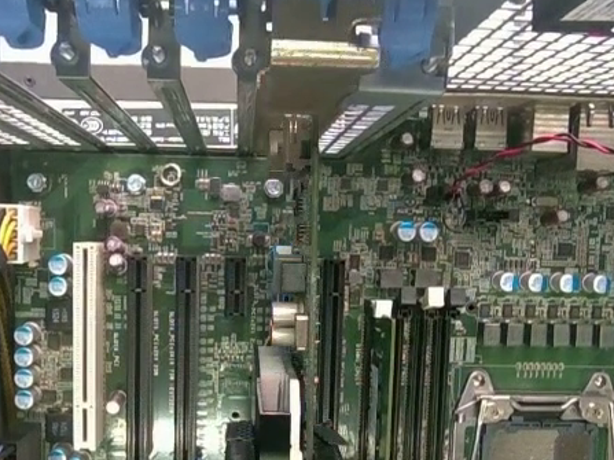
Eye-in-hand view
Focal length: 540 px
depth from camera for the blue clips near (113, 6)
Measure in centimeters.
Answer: 10.6
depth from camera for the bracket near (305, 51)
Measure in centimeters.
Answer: 11.9
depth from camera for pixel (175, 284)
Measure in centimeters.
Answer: 22.5
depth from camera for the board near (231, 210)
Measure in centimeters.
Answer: 23.0
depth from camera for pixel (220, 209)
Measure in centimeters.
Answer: 23.0
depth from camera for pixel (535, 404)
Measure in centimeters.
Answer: 24.3
